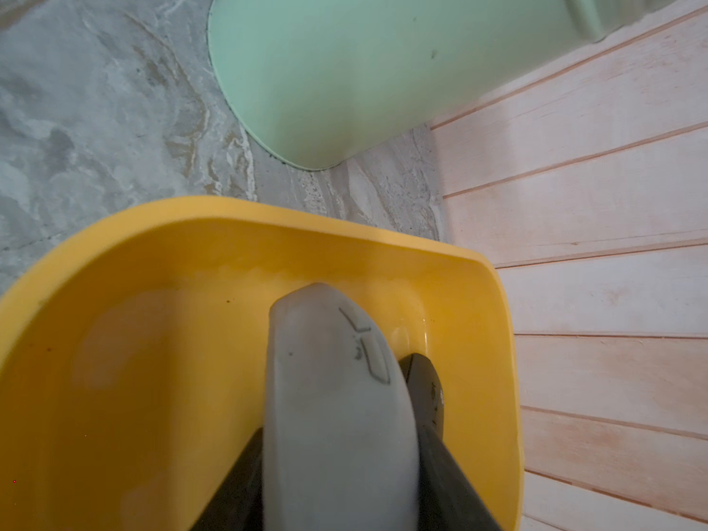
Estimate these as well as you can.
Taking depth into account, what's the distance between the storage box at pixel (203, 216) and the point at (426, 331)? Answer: Somewhere around 19.5 cm.
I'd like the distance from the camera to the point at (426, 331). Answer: Roughly 24.3 cm.
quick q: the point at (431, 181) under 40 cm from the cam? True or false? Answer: true
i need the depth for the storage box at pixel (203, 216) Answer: Close to 8.2 cm.
